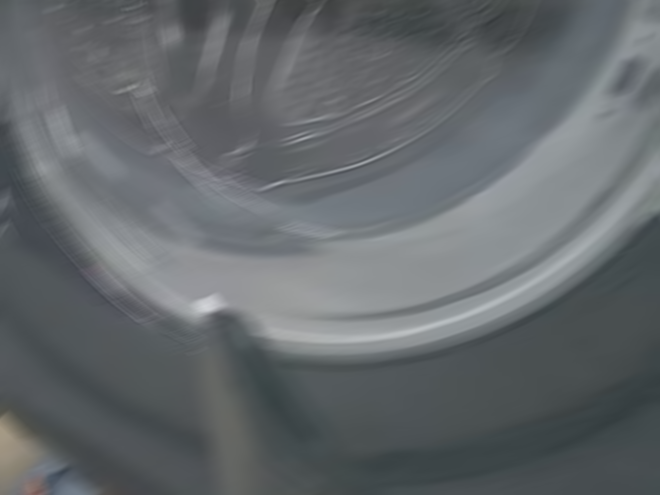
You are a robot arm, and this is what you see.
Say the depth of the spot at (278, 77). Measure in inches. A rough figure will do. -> 18 in.
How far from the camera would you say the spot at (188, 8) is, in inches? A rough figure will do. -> 18 in.
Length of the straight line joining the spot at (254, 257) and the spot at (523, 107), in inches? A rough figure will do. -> 7 in.
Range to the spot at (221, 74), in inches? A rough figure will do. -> 18 in.
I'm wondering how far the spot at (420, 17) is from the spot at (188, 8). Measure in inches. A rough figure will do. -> 5 in.
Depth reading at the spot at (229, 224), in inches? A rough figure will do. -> 20 in.
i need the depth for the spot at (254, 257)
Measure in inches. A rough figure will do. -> 20 in.
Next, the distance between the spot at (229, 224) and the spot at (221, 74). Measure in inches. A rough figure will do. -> 4 in.
